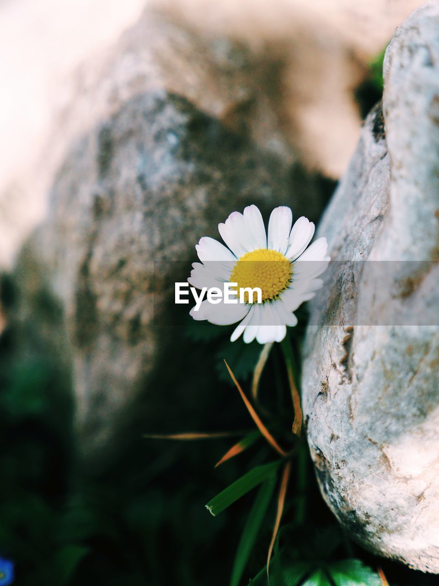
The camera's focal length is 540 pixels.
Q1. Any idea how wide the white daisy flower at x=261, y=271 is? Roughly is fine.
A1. about 2 cm

